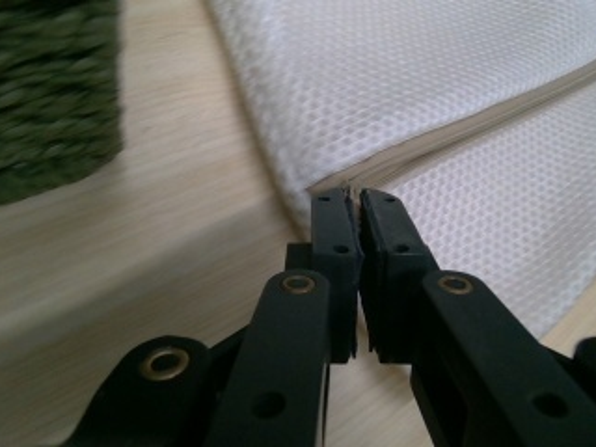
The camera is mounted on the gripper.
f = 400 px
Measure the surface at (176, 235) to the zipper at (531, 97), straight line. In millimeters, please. 160 mm
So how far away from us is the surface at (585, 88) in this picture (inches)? 7.5 in
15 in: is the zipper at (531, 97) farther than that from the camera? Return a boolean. False
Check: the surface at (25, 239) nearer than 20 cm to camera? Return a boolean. True
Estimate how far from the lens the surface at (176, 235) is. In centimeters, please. 11.3 cm
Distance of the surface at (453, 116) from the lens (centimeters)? 14.6 cm
